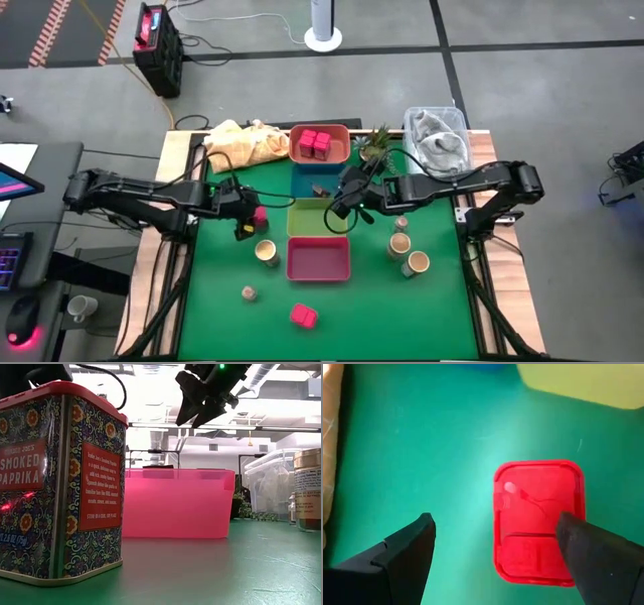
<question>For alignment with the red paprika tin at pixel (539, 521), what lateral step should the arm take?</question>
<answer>Right by 2.3 cm</answer>
